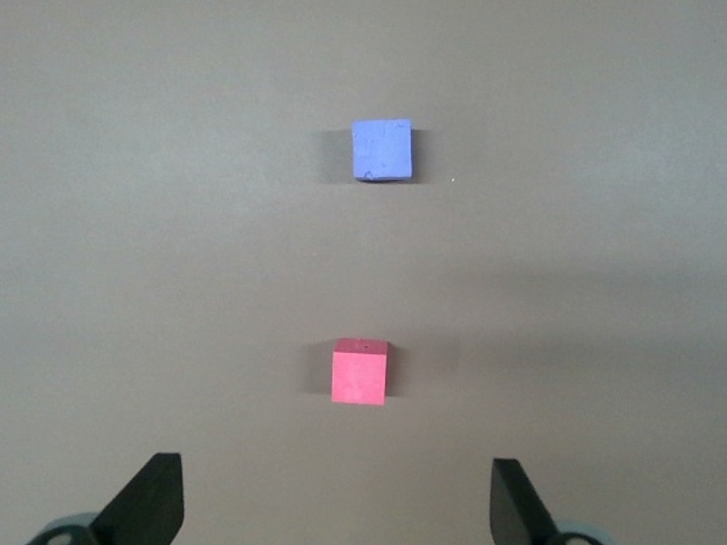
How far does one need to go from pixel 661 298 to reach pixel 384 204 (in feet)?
1.139

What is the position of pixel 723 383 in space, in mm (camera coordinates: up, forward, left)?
(-135, 622, -439)

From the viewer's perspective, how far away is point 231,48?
1.973ft

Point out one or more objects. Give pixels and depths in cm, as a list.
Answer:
- purple cube (381,149): 54.9 cm
- red-pink cube (358,371): 58.5 cm

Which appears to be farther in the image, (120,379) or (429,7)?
(120,379)

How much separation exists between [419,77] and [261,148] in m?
0.197

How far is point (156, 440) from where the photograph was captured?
0.667 metres

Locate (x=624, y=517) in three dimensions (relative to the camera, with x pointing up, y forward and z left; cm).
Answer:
(-31.3, 64.9, -33.4)

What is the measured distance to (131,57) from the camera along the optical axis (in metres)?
0.608

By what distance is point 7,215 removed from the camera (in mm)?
638

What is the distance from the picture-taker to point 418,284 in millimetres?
625

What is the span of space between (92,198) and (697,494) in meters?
0.833

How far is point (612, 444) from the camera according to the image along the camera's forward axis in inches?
25.12

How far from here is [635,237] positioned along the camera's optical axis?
0.606 metres

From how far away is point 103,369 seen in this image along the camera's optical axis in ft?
2.158

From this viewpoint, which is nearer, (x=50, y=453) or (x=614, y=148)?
(x=614, y=148)

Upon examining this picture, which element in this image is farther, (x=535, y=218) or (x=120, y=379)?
(x=120, y=379)

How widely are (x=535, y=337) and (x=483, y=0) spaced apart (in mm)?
388
